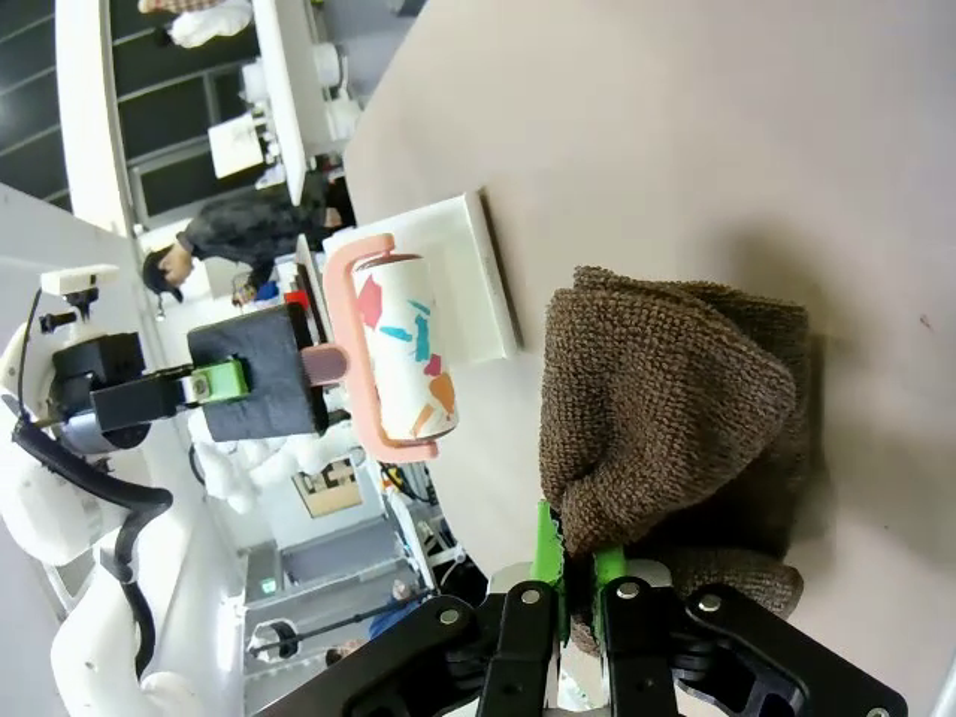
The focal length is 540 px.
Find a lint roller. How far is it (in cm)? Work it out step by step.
Location: (386, 357)
Opposite edges: (356, 243), (394, 462)
Apparent span = √((394 − 356)² + (462 − 243)²) = 222 px
Actual span ≈ 12.7 cm
Depth = focal length × actual span ÷ apparent span = 540 × 12.7 ÷ 222 = 30.9 cm
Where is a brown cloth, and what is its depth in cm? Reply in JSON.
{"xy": [675, 417], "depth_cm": 10.3}
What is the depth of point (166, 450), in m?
4.327
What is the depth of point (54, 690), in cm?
151.9
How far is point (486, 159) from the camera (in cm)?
30.2
